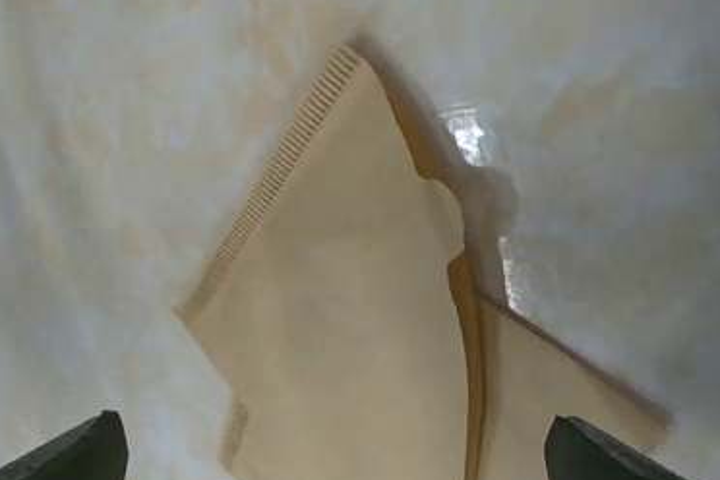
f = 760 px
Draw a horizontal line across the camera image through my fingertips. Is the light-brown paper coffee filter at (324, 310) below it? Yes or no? no
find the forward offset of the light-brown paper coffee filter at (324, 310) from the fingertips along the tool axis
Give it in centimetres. ~5.9 centimetres
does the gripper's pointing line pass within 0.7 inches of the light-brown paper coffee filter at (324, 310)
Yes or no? no
